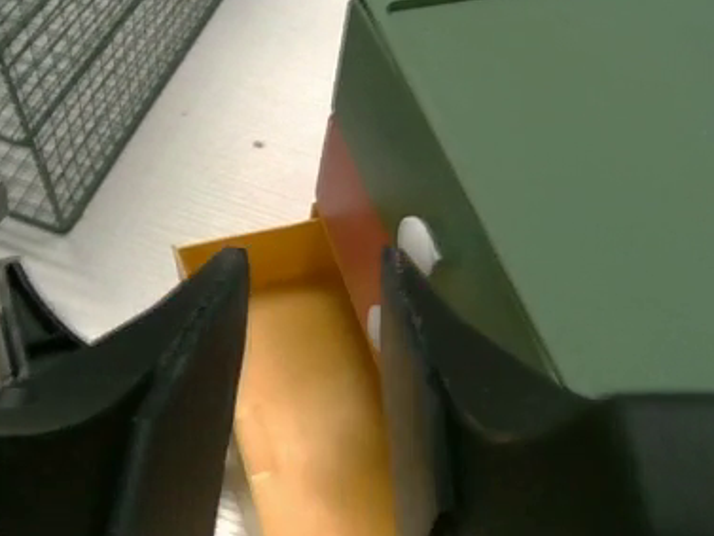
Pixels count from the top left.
<question>Suppose the image is mirrored across its vertical midline. Is the box @ x=627, y=154 then right or left of centre?</question>
<answer>left</answer>
<question>Is a small rightward camera yaw a good way to centre the box @ x=627, y=154?</question>
<answer>yes</answer>
